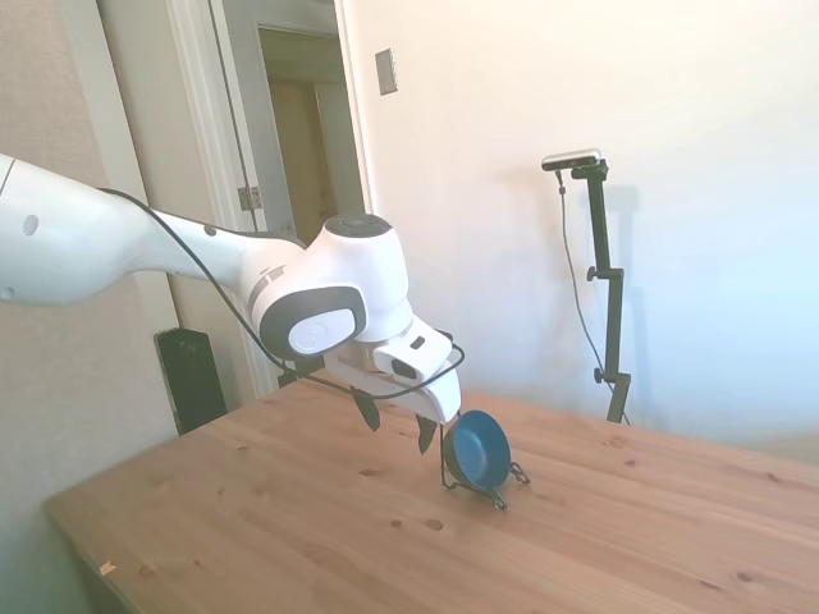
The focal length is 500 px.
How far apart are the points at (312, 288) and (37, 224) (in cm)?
22.5
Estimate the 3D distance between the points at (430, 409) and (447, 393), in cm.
3.5
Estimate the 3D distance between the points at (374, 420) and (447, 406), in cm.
17.4
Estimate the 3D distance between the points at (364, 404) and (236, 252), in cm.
28.2
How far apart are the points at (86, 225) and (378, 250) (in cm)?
25.2
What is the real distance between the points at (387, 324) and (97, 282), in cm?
27.9
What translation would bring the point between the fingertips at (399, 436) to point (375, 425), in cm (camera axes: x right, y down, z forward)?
-3.6, -1.4, 1.3
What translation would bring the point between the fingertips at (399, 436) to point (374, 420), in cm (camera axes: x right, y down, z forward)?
-3.8, -2.3, 0.7
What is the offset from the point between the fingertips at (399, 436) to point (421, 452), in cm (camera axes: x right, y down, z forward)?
3.1, 1.3, -3.4
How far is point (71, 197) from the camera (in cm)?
38.3
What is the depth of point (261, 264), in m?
0.549
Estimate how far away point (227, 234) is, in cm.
56.7
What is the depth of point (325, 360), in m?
0.691
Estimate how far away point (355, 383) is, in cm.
67.9
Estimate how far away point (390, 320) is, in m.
0.564
